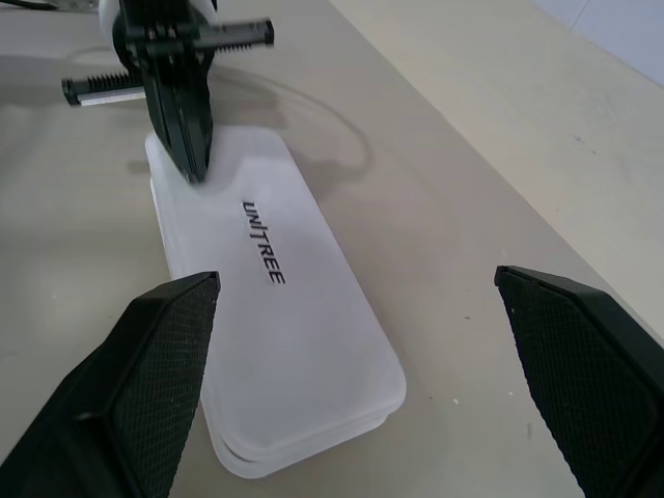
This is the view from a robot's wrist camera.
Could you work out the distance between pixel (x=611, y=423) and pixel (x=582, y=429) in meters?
0.007 meters.
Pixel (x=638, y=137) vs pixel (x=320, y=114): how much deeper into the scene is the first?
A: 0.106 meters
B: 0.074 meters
A
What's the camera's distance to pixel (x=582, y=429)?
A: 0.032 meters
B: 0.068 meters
B
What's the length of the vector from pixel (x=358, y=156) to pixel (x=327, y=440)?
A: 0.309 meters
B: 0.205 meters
B
